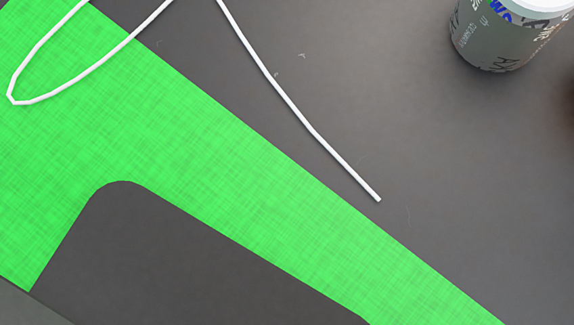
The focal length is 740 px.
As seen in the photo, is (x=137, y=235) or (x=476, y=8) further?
(x=137, y=235)

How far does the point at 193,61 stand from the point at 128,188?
10.1 centimetres

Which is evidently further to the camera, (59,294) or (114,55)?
(114,55)

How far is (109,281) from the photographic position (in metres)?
0.481

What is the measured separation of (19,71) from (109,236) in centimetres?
13.7

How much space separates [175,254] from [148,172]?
0.061m

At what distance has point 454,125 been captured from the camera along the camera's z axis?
511 mm

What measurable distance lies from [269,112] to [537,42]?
0.182 metres

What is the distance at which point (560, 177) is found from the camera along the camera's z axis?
19.81 inches

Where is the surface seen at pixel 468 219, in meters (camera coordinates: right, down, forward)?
(0.123, 0.038, 0.498)

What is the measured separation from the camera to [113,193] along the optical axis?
49.2 centimetres

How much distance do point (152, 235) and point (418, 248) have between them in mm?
178

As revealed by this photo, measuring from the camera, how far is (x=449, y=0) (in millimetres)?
528

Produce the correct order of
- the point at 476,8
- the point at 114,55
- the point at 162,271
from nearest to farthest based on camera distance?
the point at 476,8, the point at 162,271, the point at 114,55

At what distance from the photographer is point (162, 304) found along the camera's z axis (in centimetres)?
47.8

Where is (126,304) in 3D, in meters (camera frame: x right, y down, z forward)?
(-0.105, 0.092, 0.478)

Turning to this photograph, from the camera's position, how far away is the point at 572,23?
0.524 m

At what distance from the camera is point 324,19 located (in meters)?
0.526

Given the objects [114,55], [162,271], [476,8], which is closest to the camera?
[476,8]

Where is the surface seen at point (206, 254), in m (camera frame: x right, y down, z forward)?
(-0.053, 0.061, 0.484)

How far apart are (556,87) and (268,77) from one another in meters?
0.202

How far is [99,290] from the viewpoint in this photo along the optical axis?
1.574 feet

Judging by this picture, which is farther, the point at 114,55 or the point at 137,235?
the point at 114,55
